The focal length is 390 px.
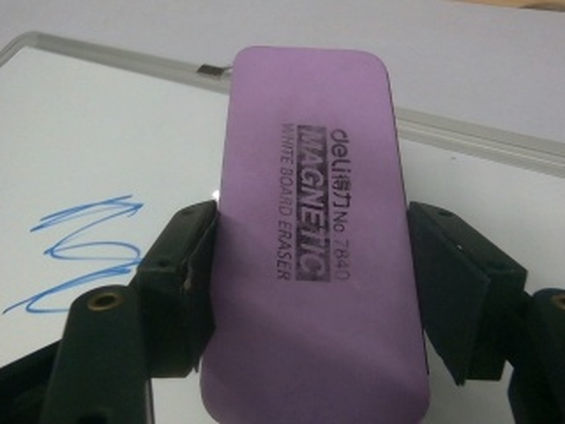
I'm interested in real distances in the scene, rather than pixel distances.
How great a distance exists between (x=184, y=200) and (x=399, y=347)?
14.9 centimetres

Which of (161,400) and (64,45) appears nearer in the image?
(161,400)

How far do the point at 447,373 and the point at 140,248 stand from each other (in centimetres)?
14.7

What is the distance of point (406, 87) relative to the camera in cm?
22.2

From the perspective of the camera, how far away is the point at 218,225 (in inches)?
3.49

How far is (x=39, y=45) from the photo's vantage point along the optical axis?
1.040 feet

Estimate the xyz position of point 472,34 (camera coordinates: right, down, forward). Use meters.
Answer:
(0.115, -0.108, 0.234)

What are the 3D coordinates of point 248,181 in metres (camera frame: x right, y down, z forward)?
(-0.008, -0.007, 0.092)

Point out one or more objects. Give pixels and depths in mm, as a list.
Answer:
- eraser (306, 239): 87 mm

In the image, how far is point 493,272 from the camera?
0.07 metres

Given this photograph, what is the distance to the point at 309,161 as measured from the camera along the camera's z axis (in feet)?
0.31

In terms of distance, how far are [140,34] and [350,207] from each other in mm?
296

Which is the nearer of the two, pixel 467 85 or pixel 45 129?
pixel 467 85

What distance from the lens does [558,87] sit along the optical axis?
0.661ft

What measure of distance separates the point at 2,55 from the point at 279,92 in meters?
0.34

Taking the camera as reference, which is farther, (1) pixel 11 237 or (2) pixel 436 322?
(1) pixel 11 237

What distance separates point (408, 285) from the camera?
3.27 inches

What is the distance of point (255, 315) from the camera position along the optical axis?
0.08 m
